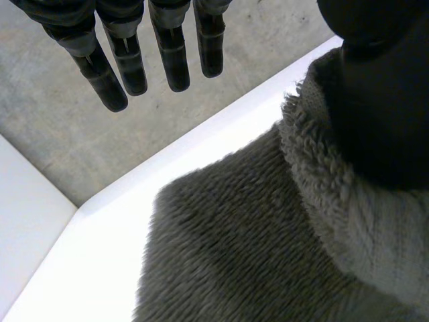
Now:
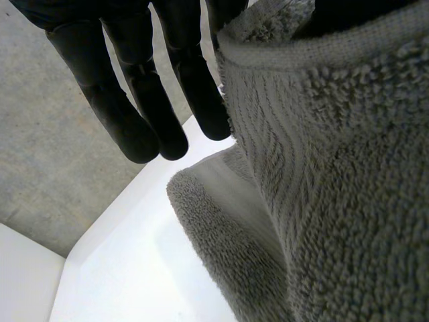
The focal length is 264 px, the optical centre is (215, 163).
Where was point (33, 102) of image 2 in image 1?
[75, 85]
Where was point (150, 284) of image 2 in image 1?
[98, 262]
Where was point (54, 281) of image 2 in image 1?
[63, 225]
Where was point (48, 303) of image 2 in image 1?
[52, 241]
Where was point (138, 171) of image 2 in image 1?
[147, 158]
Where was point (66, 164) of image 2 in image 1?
[91, 138]
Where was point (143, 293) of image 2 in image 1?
[92, 267]
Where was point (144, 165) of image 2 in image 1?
[153, 154]
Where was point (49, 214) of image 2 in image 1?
[73, 172]
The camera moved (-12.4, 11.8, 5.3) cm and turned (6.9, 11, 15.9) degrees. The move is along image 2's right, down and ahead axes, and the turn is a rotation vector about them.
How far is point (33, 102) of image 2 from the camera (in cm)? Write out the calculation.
Same point in image 1: (75, 85)
Lens distortion: small
Without the rotation = (75, 85) rotated by (-6.9, -11, -15.9) degrees = (-8, 163)
Disparity in y = 163 - 102 = 61 px
Pixels from centre = 163 - 163 = 0 px
Depth = (focal length · move down - pixels from centre · move ahead) / disparity = (264 · 11.8 - 0 · 5.3) / 61 = (3115.2 - 0) / 61 = 3115.2 / 61 = 51.1 cm
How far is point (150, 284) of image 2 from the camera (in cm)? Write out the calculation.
Same point in image 1: (98, 262)
Lens distortion: small
Without the rotation = (98, 262) rotated by (-6.9, -11, -15.9) degrees = (65, 355)
Disparity in x = 65 - 150 = -85 px
Pixels from centre = 65 - 215 = -150 px
Depth = (focal length · move right - pixels from centre · move ahead) / disparity = (264 · (-12.4) - (-150) · 5.3) / (-85) = (-3273.6 - (-795)) / (-85) = -2478.6 / (-85) = 29.2 cm
